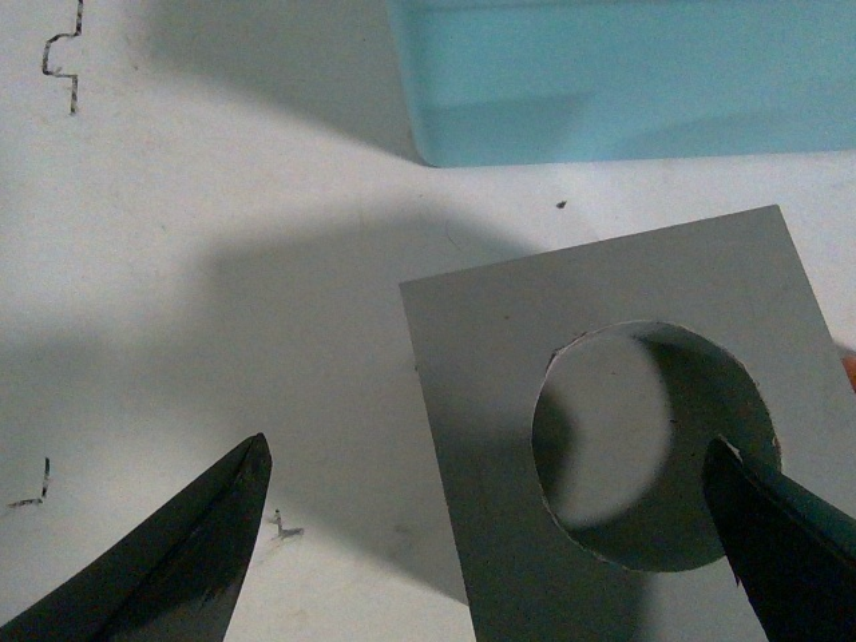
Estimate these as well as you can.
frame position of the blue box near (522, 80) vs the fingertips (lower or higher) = higher
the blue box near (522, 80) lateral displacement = right: 1.8 cm
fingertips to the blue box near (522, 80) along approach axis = 9.0 cm
